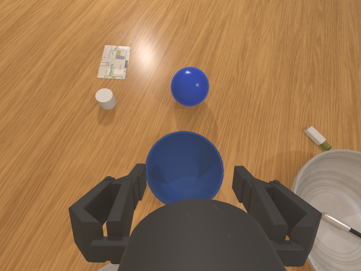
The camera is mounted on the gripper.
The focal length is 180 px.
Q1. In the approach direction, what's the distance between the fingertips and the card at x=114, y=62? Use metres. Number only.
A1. 0.225

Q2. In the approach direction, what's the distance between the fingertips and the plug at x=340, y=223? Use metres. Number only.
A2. 0.057

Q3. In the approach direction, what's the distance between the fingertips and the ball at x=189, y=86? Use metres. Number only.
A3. 0.128

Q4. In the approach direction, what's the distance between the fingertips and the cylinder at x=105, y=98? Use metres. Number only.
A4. 0.144

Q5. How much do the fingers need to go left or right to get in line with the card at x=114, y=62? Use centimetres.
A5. left 14.2

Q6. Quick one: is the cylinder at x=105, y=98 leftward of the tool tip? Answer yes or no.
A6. Yes.

